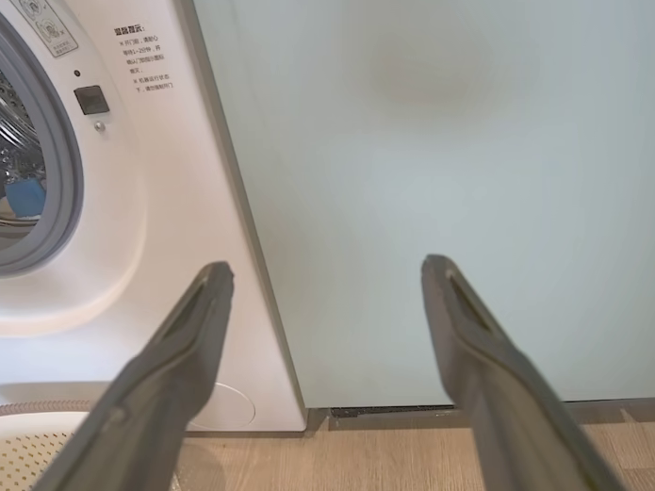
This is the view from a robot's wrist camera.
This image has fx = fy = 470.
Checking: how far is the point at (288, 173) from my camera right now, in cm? 37.5 centimeters
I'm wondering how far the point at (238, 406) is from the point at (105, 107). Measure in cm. 38.7 centimeters
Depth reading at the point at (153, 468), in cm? 7.0 centimeters
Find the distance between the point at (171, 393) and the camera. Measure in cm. 7.8 centimeters
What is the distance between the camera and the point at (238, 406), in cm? 58.7 centimeters
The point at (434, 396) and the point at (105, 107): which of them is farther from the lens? the point at (434, 396)
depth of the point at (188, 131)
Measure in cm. 35.5 centimeters
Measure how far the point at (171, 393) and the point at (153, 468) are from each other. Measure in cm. 1.2 centimeters
